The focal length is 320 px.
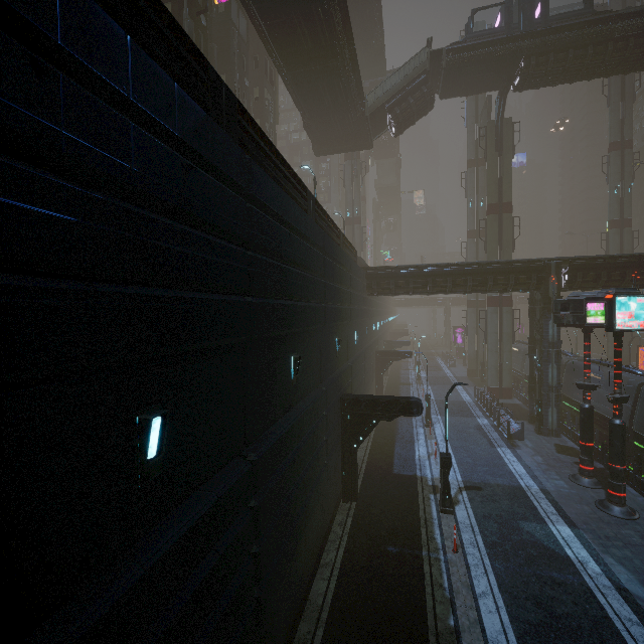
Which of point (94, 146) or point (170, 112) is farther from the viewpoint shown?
point (170, 112)

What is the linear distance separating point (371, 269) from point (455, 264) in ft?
19.6

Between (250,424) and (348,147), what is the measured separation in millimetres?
33060

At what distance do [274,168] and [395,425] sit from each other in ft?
70.8

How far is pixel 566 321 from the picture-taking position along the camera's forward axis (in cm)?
1641

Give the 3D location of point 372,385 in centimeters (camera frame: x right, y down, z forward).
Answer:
(502, 631, 3178)

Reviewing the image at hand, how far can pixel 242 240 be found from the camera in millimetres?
6090

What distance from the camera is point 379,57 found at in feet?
134

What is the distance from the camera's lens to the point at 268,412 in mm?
7547

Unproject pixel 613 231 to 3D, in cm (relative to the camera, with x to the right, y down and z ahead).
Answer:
(3415, -1056, 3775)

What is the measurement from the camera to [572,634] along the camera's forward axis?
870 cm

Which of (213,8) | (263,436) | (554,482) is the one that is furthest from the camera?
(213,8)

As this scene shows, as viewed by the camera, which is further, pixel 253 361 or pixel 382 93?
pixel 382 93

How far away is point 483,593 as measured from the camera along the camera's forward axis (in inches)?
394

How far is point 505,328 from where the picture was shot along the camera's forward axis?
3144 cm

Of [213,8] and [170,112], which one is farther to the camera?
[213,8]

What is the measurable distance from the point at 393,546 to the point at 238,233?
12.5 meters

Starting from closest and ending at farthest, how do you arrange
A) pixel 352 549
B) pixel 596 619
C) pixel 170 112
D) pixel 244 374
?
pixel 170 112 < pixel 244 374 < pixel 596 619 < pixel 352 549

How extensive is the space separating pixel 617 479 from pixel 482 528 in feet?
21.3

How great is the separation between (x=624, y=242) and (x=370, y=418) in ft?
140

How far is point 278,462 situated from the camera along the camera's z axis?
756cm

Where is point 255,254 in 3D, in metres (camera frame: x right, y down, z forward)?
(-1.37, -1.39, 6.60)

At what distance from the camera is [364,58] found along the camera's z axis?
41094 millimetres
